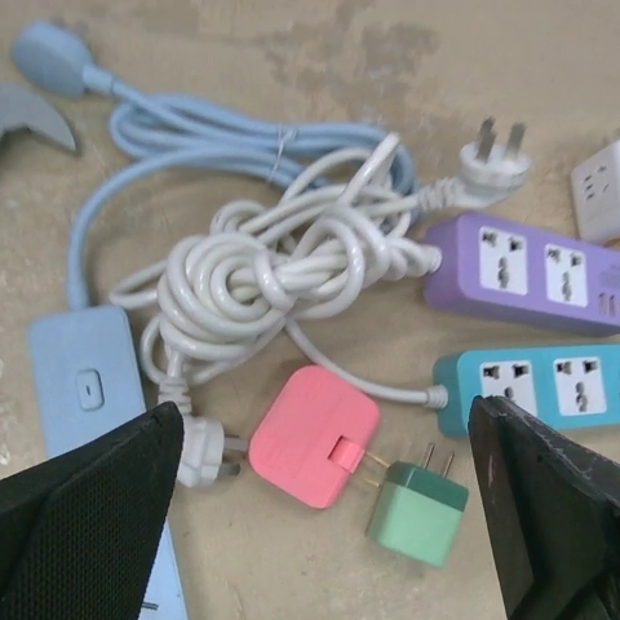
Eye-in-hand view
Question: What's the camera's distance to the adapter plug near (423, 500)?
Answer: Looks like 29.1 cm.

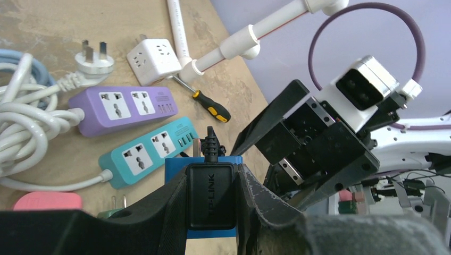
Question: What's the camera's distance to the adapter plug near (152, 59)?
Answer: Looks like 34.1 cm.

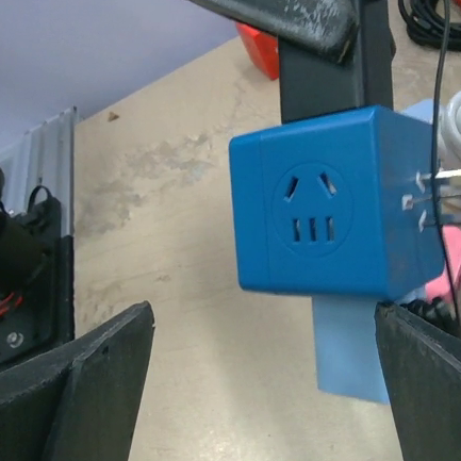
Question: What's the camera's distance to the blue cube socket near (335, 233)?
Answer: Looks like 14.3 cm.

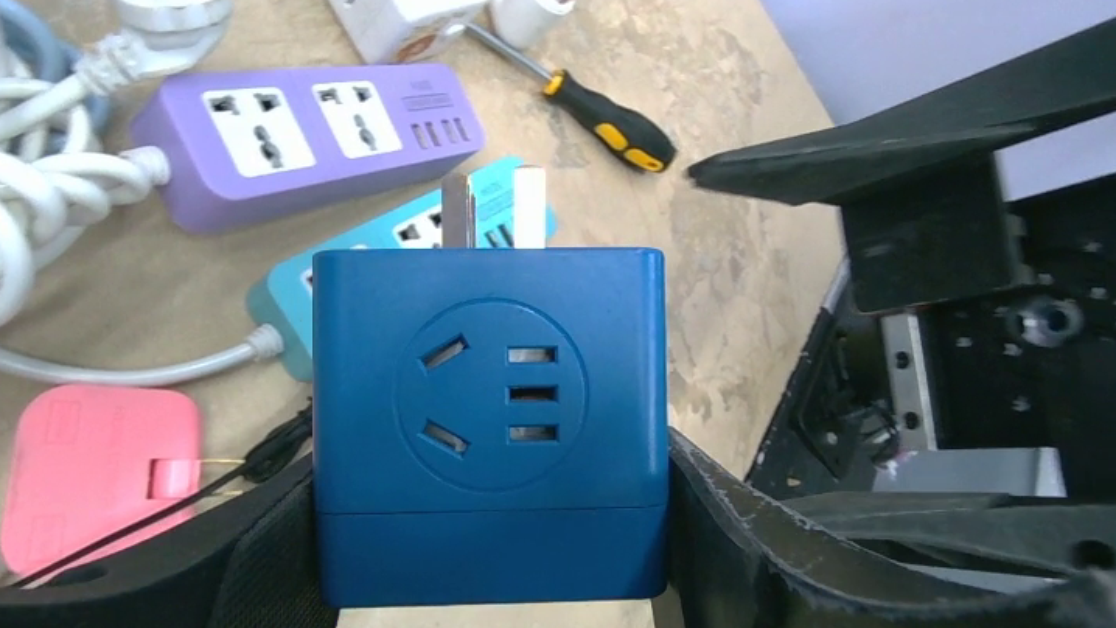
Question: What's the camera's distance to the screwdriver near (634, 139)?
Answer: Looks like 43.7 cm.

